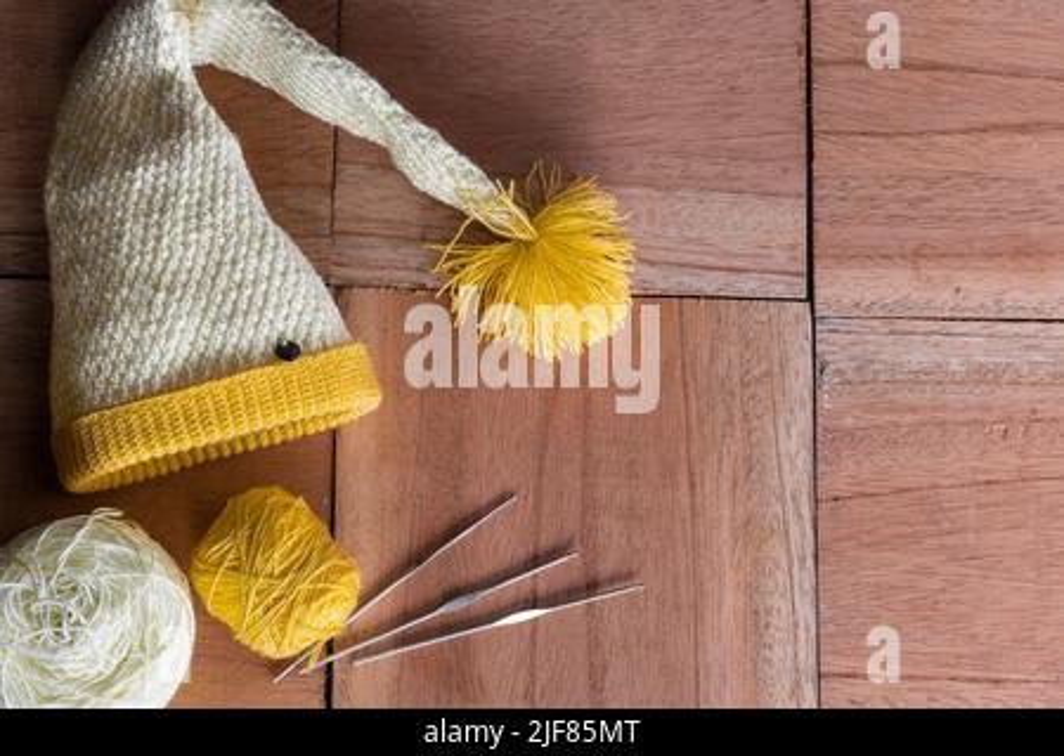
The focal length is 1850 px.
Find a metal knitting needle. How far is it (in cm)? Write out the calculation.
Pixel: (497, 624)
Endpoints: (353, 662), (641, 587)
Apparent size = sqrt((641 - 353)^2 + (662 - 587)^2) = 298 px
Actual size ≈ 13.6 cm
Distance from the camera = focal length * actual size / apparent size = 1850 * 13.6 / 298 = 84.4 cm
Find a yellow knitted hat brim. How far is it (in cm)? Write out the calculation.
Pixel: (216, 419)
Endpoints: (60, 464), (372, 376)
Apparent size = sqrt((372 - 60)^2 + (464 - 376)^2) = 324 px
Actual size ≈ 13.7 cm
Distance from the camera = focal length * actual size / apparent size = 1850 * 13.7 / 324 = 78.2 cm
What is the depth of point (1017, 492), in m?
0.876
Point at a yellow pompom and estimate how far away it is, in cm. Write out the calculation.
Pixel: (542, 265)
Endpoints: (438, 270), (630, 261)
Apparent size = sqrt((630 - 438)^2 + (270 - 261)^2) = 192 px
Actual size ≈ 8.6 cm
Distance from the camera = focal length * actual size / apparent size = 1850 * 8.6 / 192 = 82.9 cm
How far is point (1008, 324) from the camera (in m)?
0.879
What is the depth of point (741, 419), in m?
0.860
